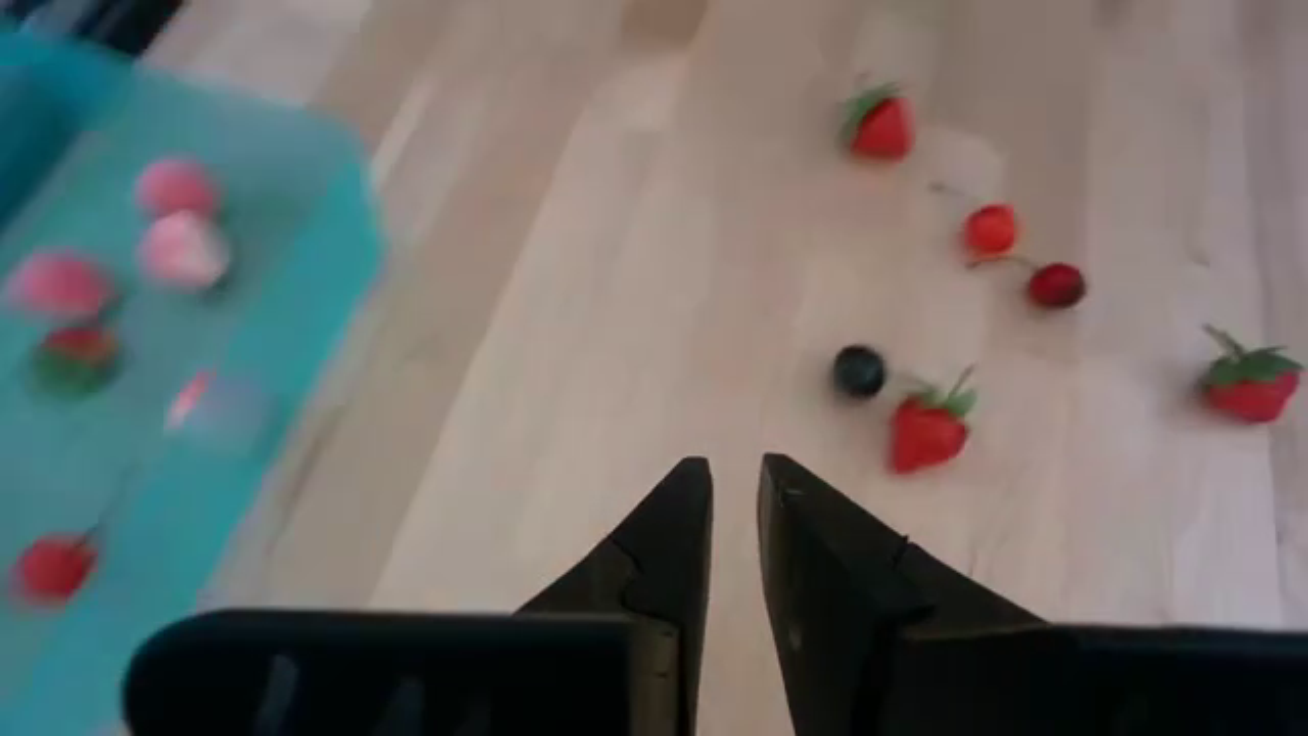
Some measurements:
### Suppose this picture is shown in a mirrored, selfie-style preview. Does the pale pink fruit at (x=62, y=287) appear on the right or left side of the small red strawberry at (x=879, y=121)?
Right.

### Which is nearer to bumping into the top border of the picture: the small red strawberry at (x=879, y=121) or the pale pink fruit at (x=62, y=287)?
The small red strawberry.

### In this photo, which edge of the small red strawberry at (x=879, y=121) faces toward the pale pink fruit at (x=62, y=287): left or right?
Left.

